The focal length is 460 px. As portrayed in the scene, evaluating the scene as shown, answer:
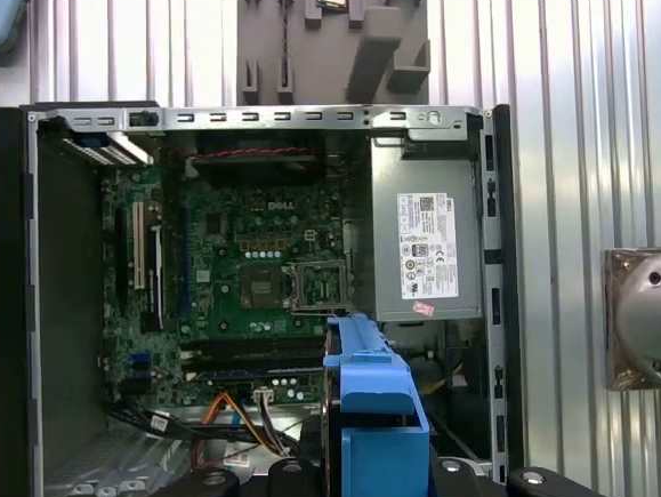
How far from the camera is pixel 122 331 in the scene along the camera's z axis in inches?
17.75

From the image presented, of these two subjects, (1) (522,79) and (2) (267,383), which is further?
(1) (522,79)

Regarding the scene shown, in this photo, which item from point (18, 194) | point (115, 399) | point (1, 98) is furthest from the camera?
point (1, 98)

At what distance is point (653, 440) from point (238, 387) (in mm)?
472

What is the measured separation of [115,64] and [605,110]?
0.550 meters

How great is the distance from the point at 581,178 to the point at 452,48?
21.0cm

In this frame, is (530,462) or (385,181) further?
(530,462)

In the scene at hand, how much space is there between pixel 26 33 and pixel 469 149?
475mm

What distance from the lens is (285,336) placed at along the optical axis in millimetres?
462

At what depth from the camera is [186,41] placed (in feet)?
1.624

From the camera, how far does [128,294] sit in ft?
1.486

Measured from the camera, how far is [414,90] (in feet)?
1.635

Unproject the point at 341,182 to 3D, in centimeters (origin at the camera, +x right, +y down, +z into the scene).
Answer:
(1.2, -6.9, 47.5)

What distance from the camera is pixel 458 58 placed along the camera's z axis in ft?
1.690

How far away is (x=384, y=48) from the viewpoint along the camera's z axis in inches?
14.65

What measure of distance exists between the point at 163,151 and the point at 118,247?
0.119 meters

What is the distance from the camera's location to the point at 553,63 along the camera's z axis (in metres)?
0.522

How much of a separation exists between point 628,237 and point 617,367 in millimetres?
149

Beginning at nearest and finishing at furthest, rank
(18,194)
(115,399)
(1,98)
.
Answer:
(18,194) < (115,399) < (1,98)

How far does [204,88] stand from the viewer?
0.493 meters

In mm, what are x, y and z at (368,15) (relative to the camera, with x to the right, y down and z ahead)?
(30, -183, 359)

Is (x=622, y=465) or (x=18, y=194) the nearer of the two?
(x=18, y=194)

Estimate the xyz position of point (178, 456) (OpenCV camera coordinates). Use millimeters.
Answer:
(-128, 175, 375)
